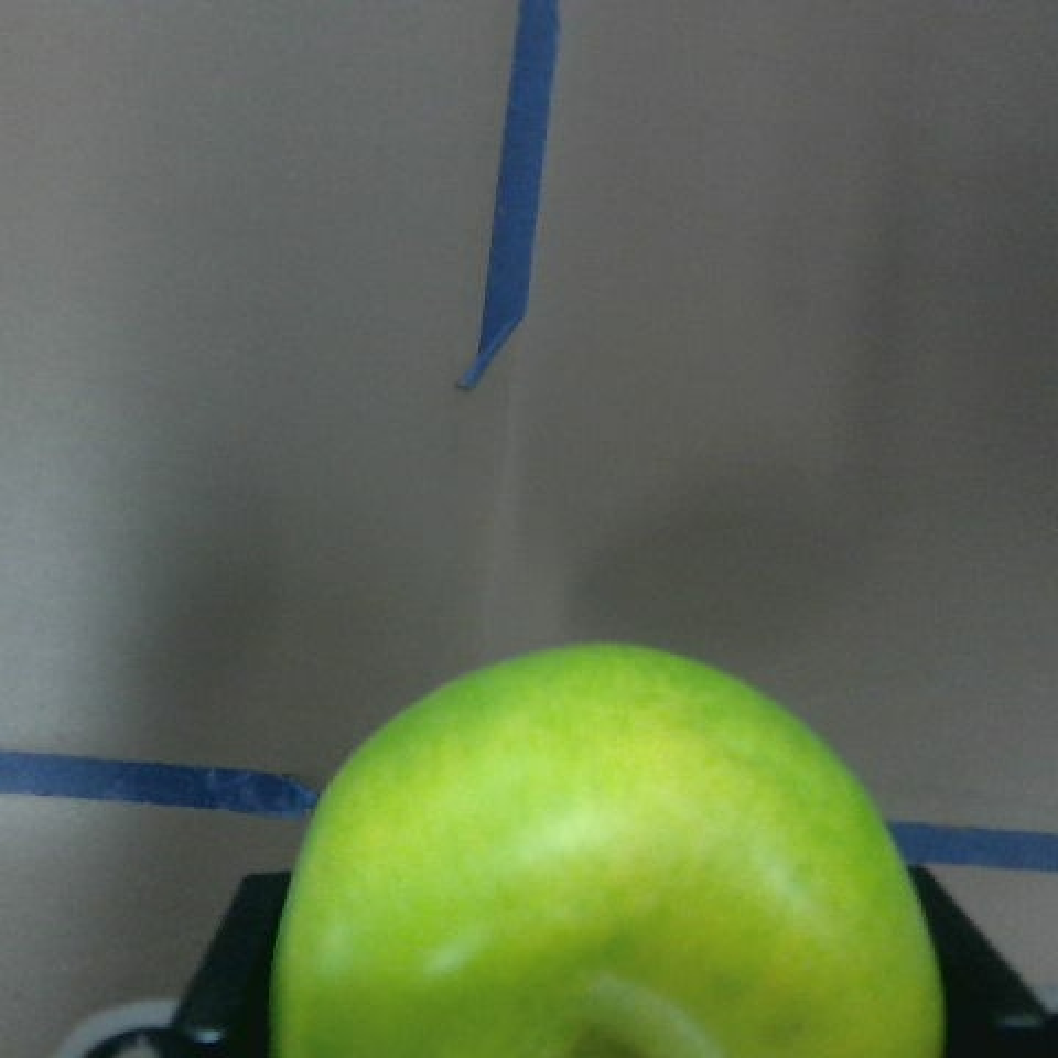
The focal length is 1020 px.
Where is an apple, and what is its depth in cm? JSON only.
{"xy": [594, 854], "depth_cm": 12.5}
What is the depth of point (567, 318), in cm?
23.7
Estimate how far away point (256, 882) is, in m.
0.144
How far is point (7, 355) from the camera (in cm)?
23.1
